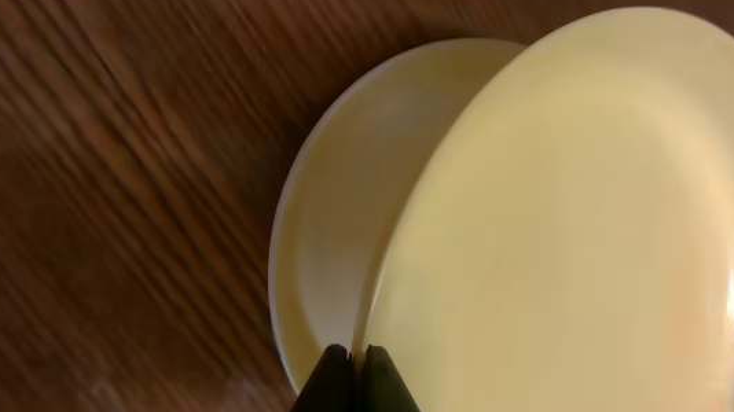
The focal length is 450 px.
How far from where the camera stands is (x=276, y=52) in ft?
0.579

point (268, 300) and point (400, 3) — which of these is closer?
point (268, 300)

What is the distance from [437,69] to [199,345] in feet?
0.464

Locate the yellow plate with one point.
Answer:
[588,236]

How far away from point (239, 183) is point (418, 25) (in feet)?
0.344

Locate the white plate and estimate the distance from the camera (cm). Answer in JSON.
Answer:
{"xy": [331, 216], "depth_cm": 17.3}

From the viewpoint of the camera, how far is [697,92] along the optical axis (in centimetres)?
13.9

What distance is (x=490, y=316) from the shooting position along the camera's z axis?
0.126 metres

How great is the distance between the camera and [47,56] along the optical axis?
0.489ft

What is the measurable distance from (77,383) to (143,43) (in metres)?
0.124

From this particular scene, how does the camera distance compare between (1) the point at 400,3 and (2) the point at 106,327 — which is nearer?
(2) the point at 106,327

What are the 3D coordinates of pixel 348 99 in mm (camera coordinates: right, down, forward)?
(-7, -40, 168)

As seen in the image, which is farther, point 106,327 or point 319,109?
point 319,109

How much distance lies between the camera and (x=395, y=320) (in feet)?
0.363

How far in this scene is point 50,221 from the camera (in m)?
0.149

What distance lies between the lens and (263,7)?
175mm

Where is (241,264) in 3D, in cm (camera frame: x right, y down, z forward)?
(-4.9, 2.3, 17.2)

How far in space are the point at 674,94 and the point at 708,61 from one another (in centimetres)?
1.2

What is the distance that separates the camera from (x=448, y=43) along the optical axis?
0.594 ft
